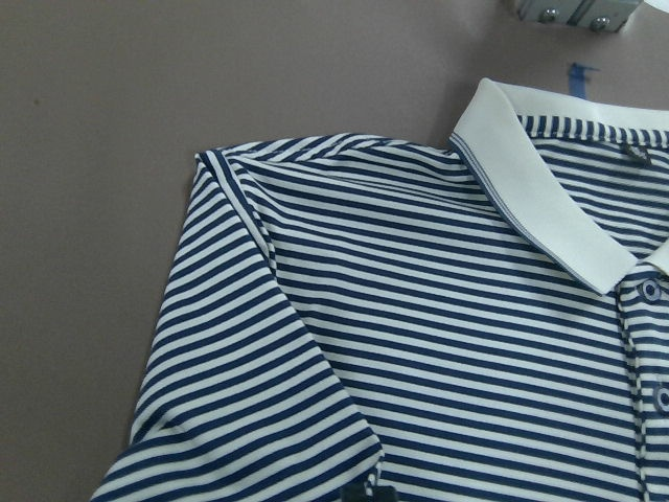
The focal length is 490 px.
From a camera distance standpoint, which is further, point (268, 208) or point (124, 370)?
point (268, 208)

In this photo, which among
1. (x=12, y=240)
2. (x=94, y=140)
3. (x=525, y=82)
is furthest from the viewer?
(x=525, y=82)

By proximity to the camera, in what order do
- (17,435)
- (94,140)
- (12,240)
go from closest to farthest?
1. (17,435)
2. (12,240)
3. (94,140)

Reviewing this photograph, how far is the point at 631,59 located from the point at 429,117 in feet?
0.465

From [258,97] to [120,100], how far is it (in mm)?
65

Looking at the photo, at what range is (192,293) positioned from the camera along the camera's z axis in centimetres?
20.1

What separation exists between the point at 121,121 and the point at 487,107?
0.176m

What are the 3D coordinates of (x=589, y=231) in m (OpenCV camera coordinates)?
(0.123, -0.011, 0.235)

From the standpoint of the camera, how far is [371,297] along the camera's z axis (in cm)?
21.2

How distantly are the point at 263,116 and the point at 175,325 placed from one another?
11.0 cm

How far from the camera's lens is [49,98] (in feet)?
0.744

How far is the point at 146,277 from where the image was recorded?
0.667 ft

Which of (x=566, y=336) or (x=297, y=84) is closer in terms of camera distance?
(x=566, y=336)

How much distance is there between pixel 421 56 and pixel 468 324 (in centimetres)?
15.0

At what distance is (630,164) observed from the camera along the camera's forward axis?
256mm

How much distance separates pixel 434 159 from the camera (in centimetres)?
23.5

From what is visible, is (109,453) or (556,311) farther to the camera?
(556,311)

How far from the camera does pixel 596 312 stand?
22.6cm

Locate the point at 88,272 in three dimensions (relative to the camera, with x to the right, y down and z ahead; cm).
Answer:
(-10.2, 0.8, 20.1)

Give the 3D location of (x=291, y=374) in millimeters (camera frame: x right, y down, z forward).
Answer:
(-17, 46, 185)

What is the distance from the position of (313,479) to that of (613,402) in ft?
0.444

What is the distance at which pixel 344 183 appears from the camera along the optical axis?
0.748ft

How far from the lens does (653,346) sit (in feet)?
0.709
